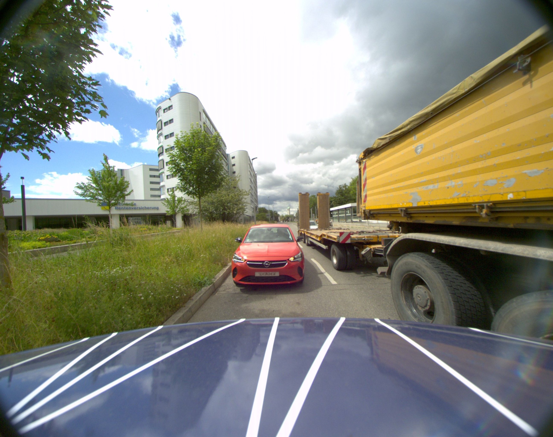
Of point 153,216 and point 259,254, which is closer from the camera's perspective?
point 259,254

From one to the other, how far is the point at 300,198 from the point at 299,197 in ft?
0.91

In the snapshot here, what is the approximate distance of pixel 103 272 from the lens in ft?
16.7

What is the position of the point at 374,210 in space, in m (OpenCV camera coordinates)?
(1.55, -0.15, 3.10)

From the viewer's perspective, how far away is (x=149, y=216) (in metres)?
41.4

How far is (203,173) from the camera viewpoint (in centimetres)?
1052

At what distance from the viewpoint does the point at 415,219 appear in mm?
2273

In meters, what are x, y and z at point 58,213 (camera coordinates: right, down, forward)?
(-33.10, -1.11, 29.38)

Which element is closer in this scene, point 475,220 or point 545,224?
point 545,224

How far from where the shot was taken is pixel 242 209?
2162 cm

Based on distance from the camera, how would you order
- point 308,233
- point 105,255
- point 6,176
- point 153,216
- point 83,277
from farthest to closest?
point 153,216, point 6,176, point 308,233, point 105,255, point 83,277

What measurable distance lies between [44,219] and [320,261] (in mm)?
55139

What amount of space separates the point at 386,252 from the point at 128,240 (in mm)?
7189

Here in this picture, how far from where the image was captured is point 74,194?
48.3 ft

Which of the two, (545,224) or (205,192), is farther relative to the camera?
(205,192)

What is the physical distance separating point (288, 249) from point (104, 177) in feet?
63.0

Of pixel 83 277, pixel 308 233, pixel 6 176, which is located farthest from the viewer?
pixel 6 176

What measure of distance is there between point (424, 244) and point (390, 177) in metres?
1.14

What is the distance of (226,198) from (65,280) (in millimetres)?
15817

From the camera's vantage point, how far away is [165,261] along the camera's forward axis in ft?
18.5

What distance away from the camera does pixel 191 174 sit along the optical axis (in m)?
10.6

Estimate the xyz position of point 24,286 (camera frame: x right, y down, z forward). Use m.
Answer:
(-4.67, 1.22, 3.59)

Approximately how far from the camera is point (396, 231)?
2.75 meters
